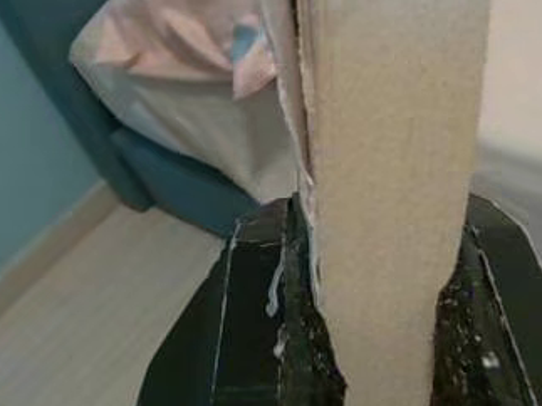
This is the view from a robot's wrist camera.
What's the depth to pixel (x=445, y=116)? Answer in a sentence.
Pixel (x=445, y=116) is at a depth of 6.0 cm.
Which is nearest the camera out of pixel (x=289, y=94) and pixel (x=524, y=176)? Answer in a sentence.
When pixel (x=289, y=94) and pixel (x=524, y=176) are compared by distance to the camera, the closer is pixel (x=289, y=94).
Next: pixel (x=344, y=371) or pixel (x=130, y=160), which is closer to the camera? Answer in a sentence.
Of pixel (x=344, y=371) and pixel (x=130, y=160), the shallower in depth is pixel (x=344, y=371).
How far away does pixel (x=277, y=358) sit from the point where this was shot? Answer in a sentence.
The distance from the camera to pixel (x=277, y=358) is 6.3 cm.
